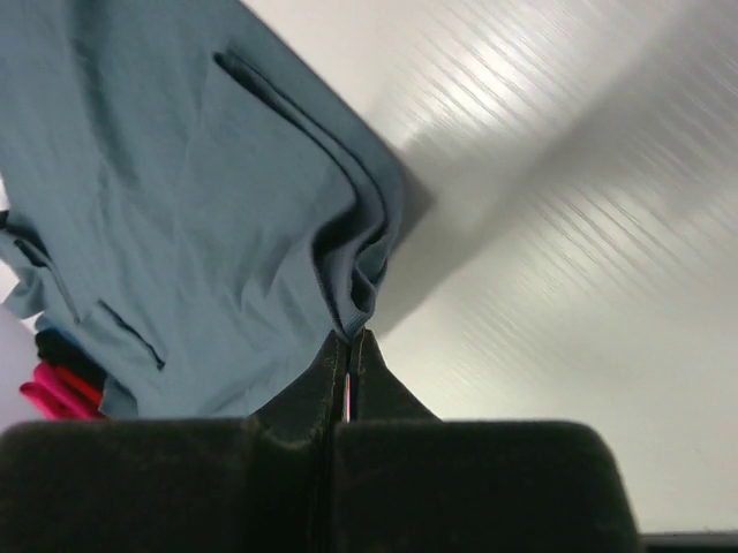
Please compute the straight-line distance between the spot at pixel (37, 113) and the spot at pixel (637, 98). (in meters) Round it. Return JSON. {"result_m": 0.33}
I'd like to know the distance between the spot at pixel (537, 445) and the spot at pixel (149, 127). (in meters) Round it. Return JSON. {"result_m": 0.25}
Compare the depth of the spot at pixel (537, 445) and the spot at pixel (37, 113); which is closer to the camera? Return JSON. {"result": "spot at pixel (537, 445)"}
